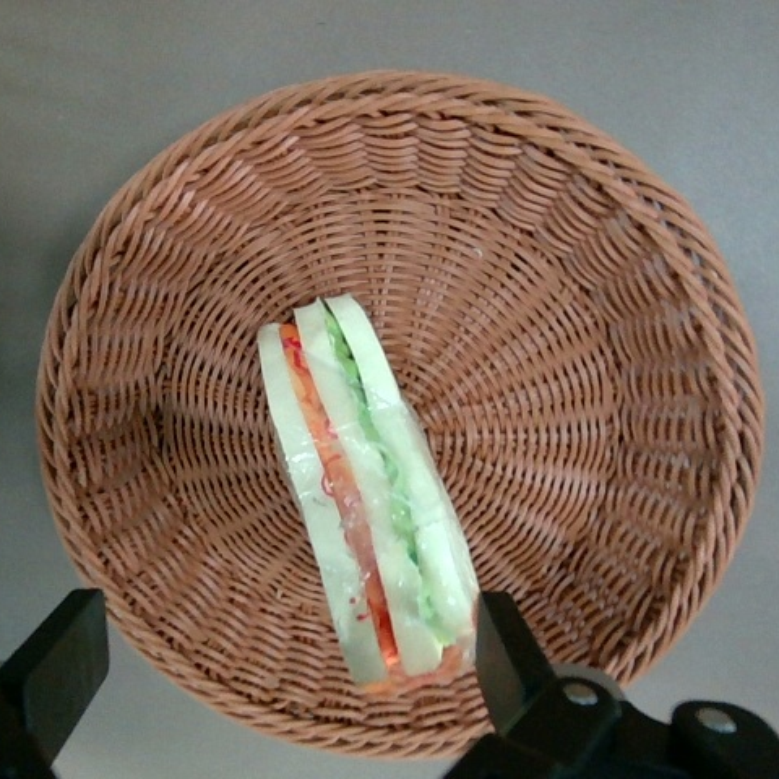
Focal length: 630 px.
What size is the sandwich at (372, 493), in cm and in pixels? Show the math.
Actual size ≈ 15.0 cm
Edges: (314, 301), (430, 682)
Size in the image = √((430 − 314)² + (682 − 301)²) = 398 px
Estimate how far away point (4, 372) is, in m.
0.319
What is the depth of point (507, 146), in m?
0.230
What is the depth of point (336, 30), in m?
0.267
